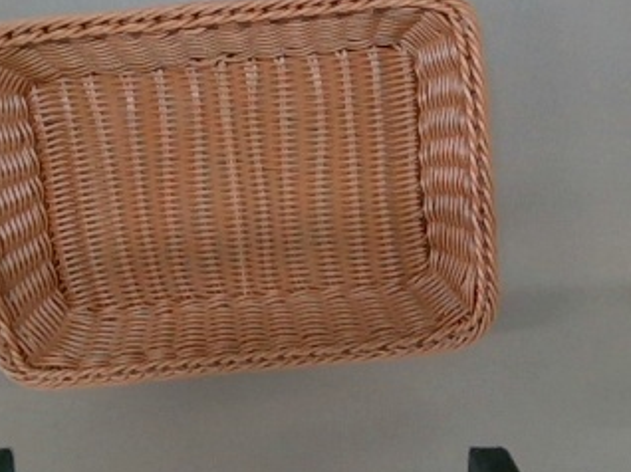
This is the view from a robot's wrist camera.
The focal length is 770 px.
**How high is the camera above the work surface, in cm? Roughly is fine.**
55 cm

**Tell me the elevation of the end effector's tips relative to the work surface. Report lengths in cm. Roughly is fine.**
40 cm

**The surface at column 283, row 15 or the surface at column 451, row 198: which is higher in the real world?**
The surface at column 283, row 15

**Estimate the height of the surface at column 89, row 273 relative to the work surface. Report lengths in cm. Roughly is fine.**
0 cm

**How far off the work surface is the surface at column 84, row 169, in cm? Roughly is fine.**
0 cm

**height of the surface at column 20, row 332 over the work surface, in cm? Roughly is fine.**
6 cm

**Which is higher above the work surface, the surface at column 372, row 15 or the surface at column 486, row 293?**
The surface at column 486, row 293

